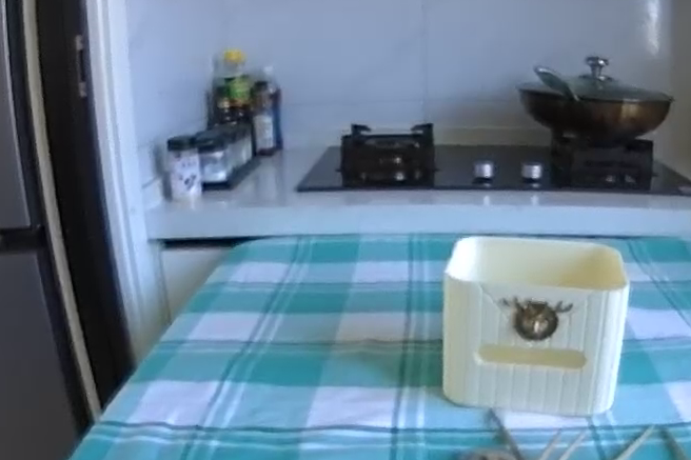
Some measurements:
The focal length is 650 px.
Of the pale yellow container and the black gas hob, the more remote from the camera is the black gas hob.
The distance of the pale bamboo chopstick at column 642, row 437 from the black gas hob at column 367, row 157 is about 85 cm.
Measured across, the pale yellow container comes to 16 cm.
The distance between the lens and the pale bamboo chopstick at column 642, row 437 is 53 cm.
